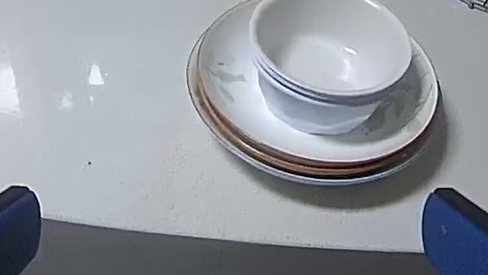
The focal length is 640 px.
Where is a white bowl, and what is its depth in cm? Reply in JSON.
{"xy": [340, 48], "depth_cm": 54.3}
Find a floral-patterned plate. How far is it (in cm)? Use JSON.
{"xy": [226, 71], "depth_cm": 51.2}
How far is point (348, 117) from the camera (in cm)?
45.2
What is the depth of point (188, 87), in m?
0.485
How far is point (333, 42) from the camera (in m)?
0.546
